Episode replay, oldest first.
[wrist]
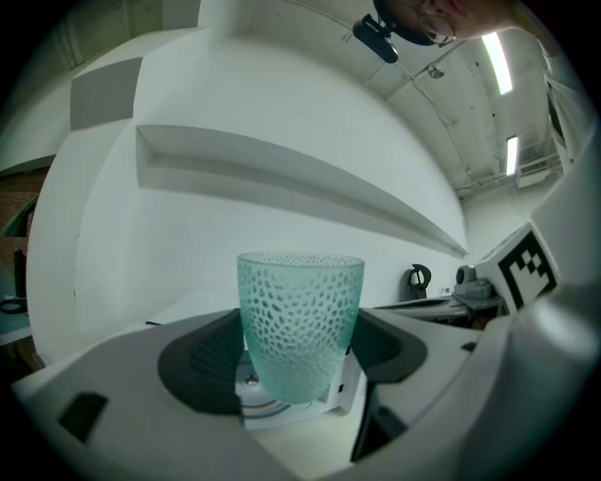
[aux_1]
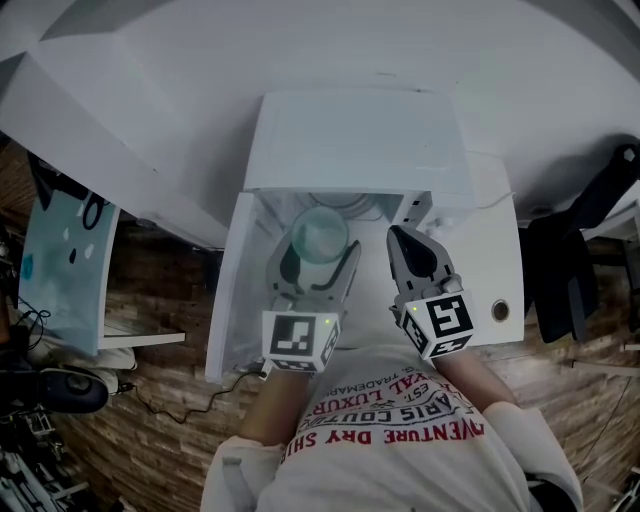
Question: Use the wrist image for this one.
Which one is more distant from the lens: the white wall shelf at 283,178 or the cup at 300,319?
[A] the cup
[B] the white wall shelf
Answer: [B]

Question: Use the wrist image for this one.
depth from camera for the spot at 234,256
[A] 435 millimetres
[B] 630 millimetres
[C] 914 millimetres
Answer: [A]

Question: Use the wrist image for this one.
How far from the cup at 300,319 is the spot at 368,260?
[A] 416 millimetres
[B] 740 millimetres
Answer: [B]

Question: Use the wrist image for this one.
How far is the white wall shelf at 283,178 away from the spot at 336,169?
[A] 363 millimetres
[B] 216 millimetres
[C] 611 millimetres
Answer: [B]

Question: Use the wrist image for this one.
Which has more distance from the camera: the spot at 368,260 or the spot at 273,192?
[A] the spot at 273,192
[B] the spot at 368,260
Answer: [B]

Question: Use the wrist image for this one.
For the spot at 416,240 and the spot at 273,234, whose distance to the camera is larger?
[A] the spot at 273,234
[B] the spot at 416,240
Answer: [B]

